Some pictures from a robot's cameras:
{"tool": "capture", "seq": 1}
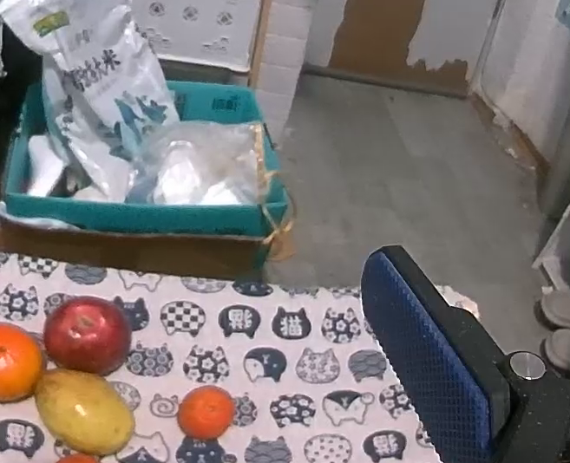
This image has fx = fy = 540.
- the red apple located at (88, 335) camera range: 39.8cm
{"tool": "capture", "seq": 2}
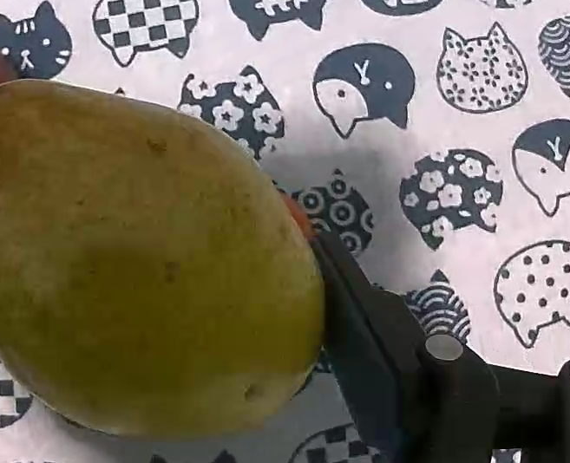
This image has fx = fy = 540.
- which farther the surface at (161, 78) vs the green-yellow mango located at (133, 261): The surface at (161, 78)
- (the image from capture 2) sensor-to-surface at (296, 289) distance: 9.8cm
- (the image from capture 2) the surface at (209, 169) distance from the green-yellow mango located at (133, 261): 2.1cm
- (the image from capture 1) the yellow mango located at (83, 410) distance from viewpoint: 35.3cm
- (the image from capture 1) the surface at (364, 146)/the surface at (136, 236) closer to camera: The surface at (136, 236)
